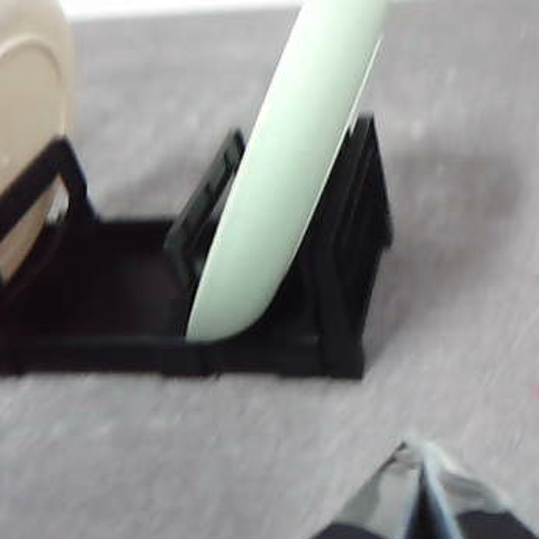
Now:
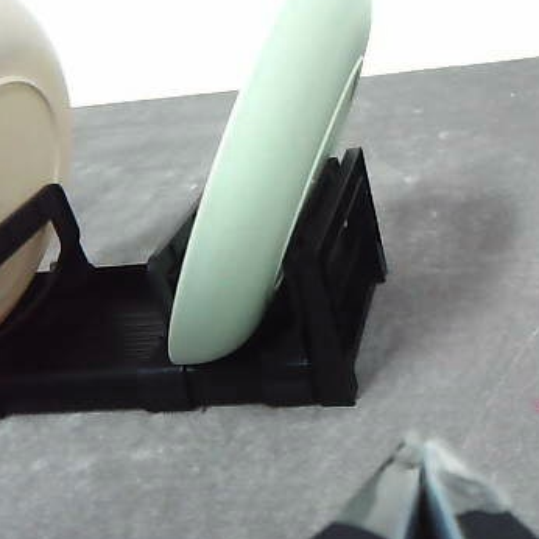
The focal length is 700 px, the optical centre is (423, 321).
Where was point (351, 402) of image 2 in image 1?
[359, 377]
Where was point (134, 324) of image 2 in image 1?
[144, 281]
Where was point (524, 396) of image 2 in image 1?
[524, 379]
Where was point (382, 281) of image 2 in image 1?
[388, 247]
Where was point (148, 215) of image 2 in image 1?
[150, 154]
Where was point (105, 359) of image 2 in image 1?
[117, 318]
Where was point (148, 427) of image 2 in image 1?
[164, 393]
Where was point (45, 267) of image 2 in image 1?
[54, 217]
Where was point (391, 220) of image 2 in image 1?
[398, 174]
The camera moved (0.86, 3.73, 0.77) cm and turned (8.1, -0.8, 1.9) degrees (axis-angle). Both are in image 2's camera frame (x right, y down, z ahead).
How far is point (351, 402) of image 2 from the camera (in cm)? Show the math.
Same point in image 1: (359, 377)
Lens distortion: small
With the camera's turn undone = (359, 377) rotated by (-8.1, 0.8, -1.9) degrees = (371, 480)
Shift in y = 480 - 402 = 78 px
Pixels from centre = 480 - 321 = 159 px
Depth = (focal length × move down - pixels from centre × move ahead) / shift = (700 × 3.73 - 159 × 0.77) / 78 = (2611 - 122.43) / 78 = 2488.57 / 78 = 31.9 cm
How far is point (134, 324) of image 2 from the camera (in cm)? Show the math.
Same point in image 1: (144, 281)
Lens distortion: small
With the camera's turn undone = (144, 281) rotated by (-8.1, 0.8, -1.9) degrees = (155, 389)
Shift in y = 389 - 324 = 65 px
Pixels from centre = 389 - 321 = 68 px
Depth = (focal length × move down - pixels from centre × move ahead) / shift = (700 × 3.73 - 68 × 0.77) / 65 = (2611 - 52.36) / 65 = 2558.64 / 65 = 39.4 cm
